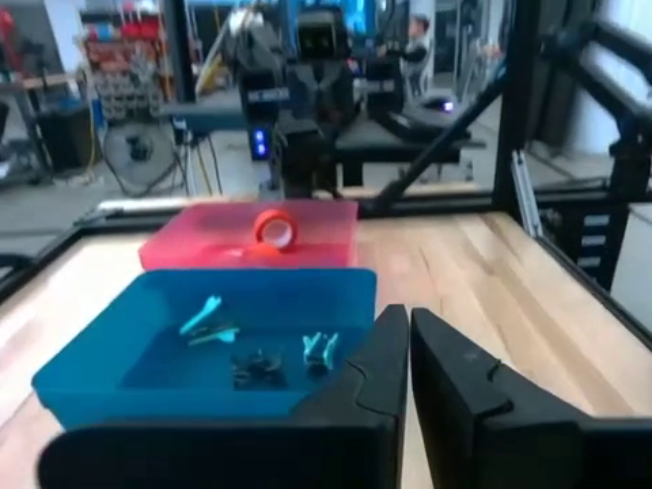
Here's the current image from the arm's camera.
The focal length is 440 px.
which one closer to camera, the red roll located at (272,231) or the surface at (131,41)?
the red roll located at (272,231)
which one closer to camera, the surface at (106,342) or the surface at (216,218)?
the surface at (106,342)
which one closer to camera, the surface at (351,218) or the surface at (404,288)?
the surface at (404,288)
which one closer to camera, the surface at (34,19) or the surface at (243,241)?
the surface at (243,241)
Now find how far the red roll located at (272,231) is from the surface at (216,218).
about 9.2 cm
